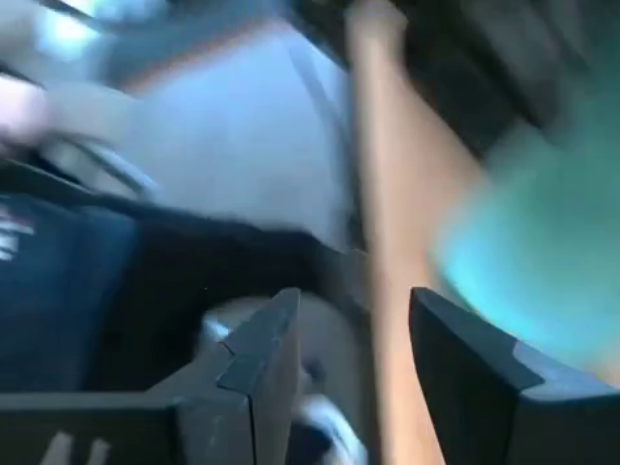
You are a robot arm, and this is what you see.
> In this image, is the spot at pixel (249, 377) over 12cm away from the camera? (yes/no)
no
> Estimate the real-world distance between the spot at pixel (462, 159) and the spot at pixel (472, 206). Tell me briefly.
Best guess: 5cm.
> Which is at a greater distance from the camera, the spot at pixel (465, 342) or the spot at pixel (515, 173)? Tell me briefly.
The spot at pixel (515, 173) is the farther one.
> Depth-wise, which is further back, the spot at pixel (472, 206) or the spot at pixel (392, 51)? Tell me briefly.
The spot at pixel (392, 51), I'd say.
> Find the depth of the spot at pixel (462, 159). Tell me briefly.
Depth: 36cm.
